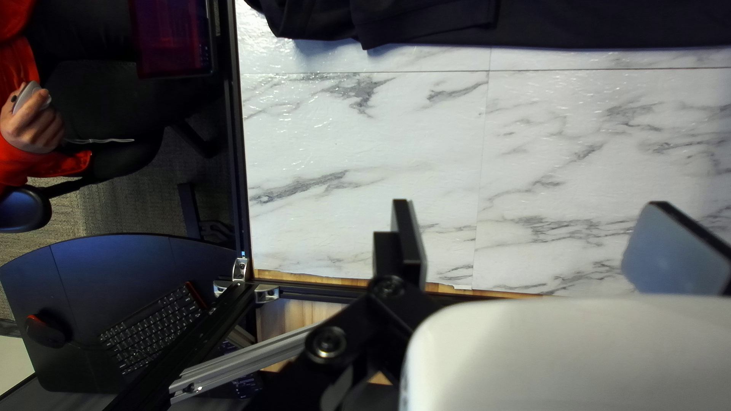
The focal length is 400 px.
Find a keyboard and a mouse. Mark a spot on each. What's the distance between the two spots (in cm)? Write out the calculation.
Keyboard: at (138, 337), depth ≈ 87.9 cm
Mouse: at (47, 333), depth ≈ 92.4 cm
Gap across the image ≈ 23.5 cm
Depth gap = 92.4 − 87.9 = 4.5 cm
Straight-line distance = √(gap across the image² + depth gap²) = √(23.5² + 4.5²) = 23.9 cm
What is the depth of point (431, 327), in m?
0.077
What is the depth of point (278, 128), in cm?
52.1
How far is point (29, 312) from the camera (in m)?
0.945
